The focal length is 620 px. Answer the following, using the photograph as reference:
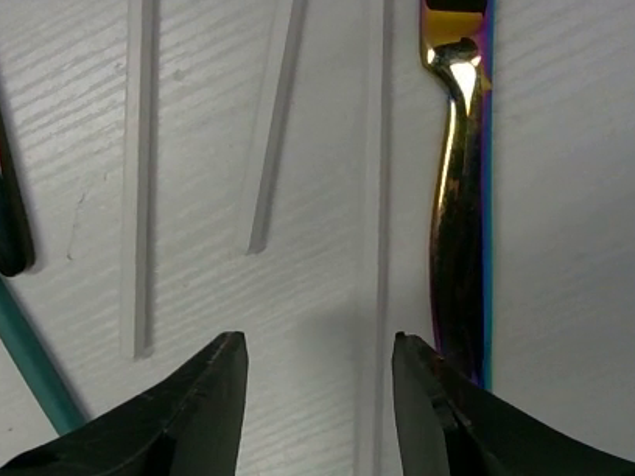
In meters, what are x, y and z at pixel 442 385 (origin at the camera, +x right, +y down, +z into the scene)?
(0.022, 0.025, 0.105)

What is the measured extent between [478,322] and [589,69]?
73mm

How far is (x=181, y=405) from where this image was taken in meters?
0.096

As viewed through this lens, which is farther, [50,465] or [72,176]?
[72,176]

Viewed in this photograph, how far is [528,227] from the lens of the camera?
0.170 m

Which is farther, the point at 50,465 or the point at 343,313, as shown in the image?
the point at 343,313

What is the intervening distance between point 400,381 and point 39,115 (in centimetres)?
12.6

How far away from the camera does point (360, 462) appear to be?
185 mm

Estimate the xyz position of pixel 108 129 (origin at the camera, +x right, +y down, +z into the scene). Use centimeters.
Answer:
(-6.0, -3.1, 17.6)

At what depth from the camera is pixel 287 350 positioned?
0.596ft

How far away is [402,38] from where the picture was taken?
0.165 metres

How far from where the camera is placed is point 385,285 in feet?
0.578

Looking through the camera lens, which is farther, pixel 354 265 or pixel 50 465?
pixel 354 265

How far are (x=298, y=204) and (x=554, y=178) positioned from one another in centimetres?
7.1

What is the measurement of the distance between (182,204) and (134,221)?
0.015m

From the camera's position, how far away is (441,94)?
0.166 meters

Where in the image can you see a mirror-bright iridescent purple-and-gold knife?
(463, 125)

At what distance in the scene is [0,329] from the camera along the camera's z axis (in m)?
0.186
